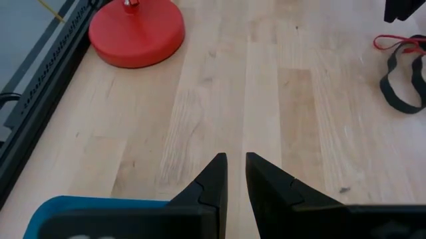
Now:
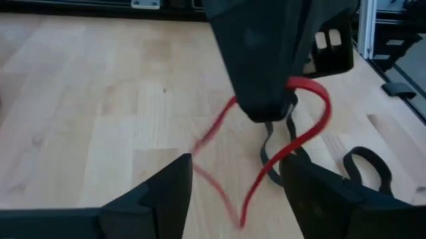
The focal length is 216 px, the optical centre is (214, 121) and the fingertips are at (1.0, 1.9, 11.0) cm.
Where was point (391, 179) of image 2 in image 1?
out of view
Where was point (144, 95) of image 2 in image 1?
[280, 29]
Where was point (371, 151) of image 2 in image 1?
out of view
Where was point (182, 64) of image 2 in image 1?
[309, 7]
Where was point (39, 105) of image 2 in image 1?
[208, 31]
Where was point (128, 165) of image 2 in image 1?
[275, 77]
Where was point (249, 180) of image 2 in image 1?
[368, 101]
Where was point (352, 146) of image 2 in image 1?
out of view
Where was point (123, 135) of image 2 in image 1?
[268, 57]
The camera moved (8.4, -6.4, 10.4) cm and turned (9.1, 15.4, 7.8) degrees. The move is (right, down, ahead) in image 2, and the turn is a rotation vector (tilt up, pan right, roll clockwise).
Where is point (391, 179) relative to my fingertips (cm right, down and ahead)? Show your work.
Same point in image 1: out of view, so can't triangulate
Estimated depth: about 24.7 cm
Right of the camera: about 20.4 cm
Down from the camera: about 6.7 cm
Offset = (right, down, depth) - fingertips = (20.4, 6.7, 24.7) - (1.0, 1.9, 11.0) = (19.4, 4.8, 13.7) cm
Is that point where the fingertips would close? no
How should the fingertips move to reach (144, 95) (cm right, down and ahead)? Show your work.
Same point in image 1: (280, 29)
Lens distortion: small
With the camera's turn undone = (280, 29) rotated by (-9.1, -15.4, -7.8) degrees = (209, 66)
Shift in x = 209 - 144 = 65 px
Pixels from centre = 209 - 214 = -5 px
Depth = (focal length * move right - pixels from centre * move ahead) / shift = (216 * 8.4 - (-5) * 10.4) / 65 = (1814.4 - (-52)) / 65 = 1866.4 / 65 = 28.7 cm
Right of the camera: about -9.4 cm
Down from the camera: about -3.6 cm
Offset = (right, down, depth) - fingertips = (-9.4, -3.6, 28.7) - (1.0, 1.9, 11.0) = (-10.4, -5.5, 17.7) cm
Is that point where the fingertips would close? no
